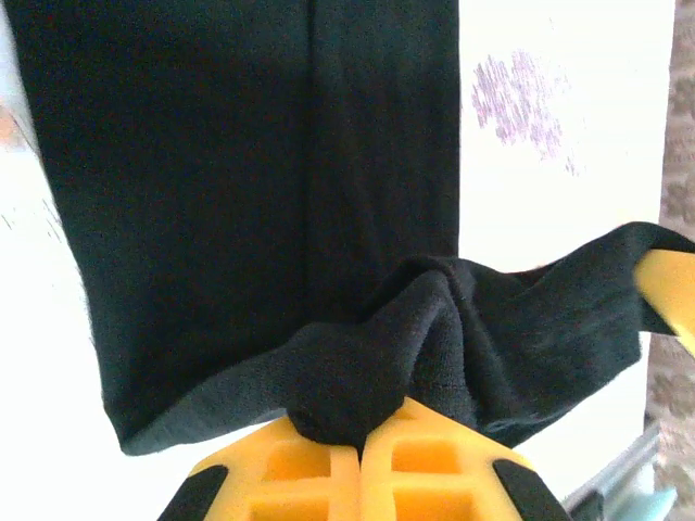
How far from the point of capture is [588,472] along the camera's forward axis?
48.6 centimetres

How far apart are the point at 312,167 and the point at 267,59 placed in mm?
56

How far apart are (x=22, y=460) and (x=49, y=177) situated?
0.354 feet

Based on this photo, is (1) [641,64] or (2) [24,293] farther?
(1) [641,64]

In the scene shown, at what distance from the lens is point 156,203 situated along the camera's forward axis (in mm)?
180

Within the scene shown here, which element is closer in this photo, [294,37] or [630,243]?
[630,243]

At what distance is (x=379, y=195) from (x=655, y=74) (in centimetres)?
47.4

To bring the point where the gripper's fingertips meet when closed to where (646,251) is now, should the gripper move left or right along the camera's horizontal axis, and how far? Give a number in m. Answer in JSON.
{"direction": "right", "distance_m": 0.117}

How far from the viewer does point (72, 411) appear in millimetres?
168

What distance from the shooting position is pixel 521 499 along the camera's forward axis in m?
0.054

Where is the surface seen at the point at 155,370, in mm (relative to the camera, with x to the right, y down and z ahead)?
(-85, 48, 183)

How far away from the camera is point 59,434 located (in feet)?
0.544

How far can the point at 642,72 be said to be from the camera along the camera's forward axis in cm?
48.3

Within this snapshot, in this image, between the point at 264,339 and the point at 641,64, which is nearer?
the point at 264,339

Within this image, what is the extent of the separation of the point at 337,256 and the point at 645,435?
0.609 meters

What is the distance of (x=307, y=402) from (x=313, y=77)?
18.8 cm

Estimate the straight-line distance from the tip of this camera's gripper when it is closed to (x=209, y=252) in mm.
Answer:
126

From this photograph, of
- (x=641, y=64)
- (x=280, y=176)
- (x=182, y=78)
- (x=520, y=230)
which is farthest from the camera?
(x=641, y=64)

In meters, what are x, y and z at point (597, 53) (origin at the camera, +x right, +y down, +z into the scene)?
(0.243, -0.205, 0.413)

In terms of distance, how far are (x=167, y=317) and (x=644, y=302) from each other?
199mm

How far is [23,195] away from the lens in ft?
0.503

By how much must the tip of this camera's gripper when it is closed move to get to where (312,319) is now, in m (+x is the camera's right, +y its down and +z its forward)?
(-0.023, -0.003, 0.133)

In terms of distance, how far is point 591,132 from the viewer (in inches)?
16.51

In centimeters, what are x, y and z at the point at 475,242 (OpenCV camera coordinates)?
(9.3, -1.4, 31.9)

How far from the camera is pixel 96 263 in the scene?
0.169 m

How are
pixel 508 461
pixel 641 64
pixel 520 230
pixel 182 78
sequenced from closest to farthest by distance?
pixel 508 461 → pixel 182 78 → pixel 520 230 → pixel 641 64

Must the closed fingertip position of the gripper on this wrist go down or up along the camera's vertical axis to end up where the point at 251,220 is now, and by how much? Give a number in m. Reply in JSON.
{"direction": "up", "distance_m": 0.054}
